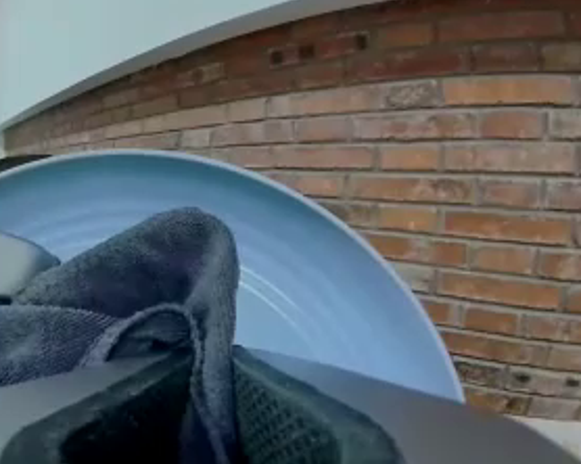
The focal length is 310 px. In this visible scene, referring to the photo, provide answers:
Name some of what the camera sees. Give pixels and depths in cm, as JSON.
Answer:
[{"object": "plate", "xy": [339, 281], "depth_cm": 13.5}, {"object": "cloth", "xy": [151, 333], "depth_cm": 10.0}]

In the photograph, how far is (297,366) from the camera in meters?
0.101

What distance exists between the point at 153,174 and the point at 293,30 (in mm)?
688

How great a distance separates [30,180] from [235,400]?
0.395 ft

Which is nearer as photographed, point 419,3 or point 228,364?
point 228,364

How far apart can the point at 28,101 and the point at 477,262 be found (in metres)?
1.804

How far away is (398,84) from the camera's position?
0.591 meters

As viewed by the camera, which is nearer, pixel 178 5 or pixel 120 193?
pixel 120 193

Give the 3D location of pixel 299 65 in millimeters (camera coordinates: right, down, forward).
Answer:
(35, -372, 666)

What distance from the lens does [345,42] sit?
2.007 ft

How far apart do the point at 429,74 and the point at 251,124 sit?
16.27 inches

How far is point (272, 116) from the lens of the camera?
0.722m

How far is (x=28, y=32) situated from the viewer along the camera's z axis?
101.1 centimetres

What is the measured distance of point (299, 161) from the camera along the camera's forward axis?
2.353 feet

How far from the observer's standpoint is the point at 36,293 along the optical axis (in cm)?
9.3

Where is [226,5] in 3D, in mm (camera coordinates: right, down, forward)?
(-114, -482, 562)

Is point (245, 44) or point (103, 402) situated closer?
point (103, 402)

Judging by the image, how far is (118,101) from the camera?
0.966 meters
